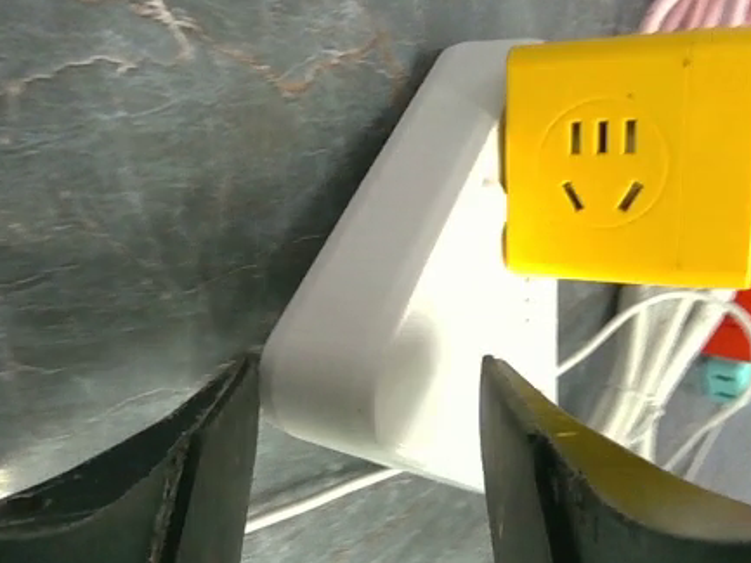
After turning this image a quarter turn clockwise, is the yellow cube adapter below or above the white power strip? below
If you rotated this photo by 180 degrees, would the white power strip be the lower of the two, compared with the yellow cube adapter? no
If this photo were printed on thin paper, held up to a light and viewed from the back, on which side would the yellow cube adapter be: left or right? left
